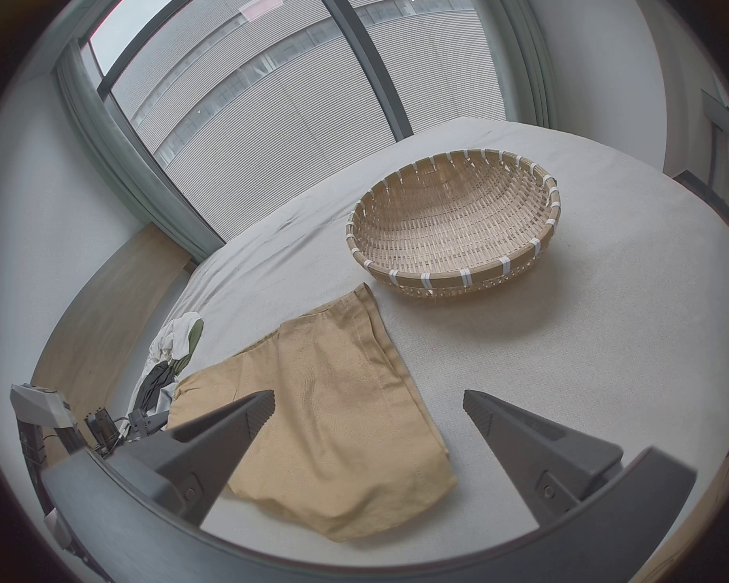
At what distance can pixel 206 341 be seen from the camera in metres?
0.450

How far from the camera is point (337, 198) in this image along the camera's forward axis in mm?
638

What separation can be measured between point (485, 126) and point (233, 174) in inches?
52.95

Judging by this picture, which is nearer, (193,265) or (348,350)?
(348,350)

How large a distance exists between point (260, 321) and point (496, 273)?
396 millimetres

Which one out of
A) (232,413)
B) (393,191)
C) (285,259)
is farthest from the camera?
(285,259)

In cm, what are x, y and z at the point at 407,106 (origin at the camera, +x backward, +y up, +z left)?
(-84.3, 99.2, -22.9)

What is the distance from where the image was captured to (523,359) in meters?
0.143

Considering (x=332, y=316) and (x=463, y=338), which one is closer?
(x=463, y=338)

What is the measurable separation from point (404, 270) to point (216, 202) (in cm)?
140.4

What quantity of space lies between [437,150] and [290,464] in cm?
84.5

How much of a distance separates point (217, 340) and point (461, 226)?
56.5cm

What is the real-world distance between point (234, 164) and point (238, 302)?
3.368 ft

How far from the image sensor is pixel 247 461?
0.646ft

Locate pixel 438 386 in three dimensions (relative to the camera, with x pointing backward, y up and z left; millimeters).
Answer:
(-166, -85, -66)

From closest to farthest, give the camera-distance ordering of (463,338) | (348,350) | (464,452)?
(464,452) → (463,338) → (348,350)

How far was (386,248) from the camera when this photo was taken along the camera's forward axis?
0.312 metres

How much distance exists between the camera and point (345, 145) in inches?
40.28

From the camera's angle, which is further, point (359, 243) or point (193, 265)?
point (193, 265)

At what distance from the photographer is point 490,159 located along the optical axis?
24.8cm

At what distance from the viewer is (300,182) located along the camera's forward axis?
1.108 metres

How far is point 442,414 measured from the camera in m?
0.150

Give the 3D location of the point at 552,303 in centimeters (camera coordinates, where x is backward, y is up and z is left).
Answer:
(-15.5, -1.2, -18.5)
